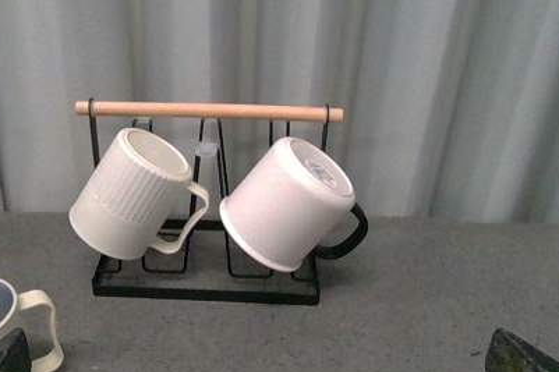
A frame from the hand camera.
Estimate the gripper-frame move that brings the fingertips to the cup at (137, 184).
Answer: Left: 0.064 meters, down: 0.142 meters, forward: 0.347 meters.
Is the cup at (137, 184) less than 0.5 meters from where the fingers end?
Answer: Yes.
